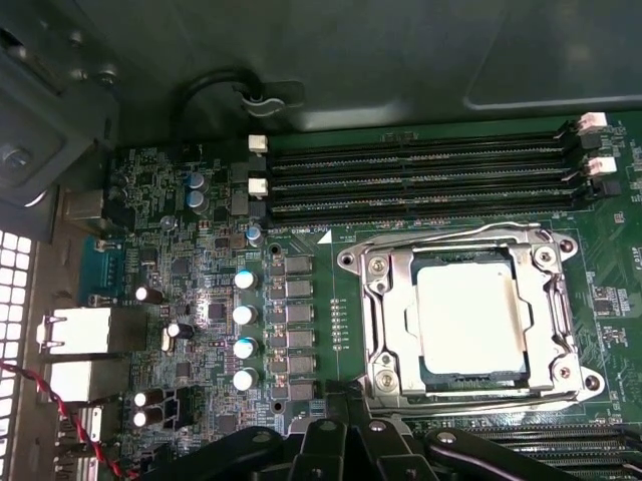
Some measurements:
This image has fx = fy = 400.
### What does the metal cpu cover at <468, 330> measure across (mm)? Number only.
83

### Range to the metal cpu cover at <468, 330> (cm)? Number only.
15.7

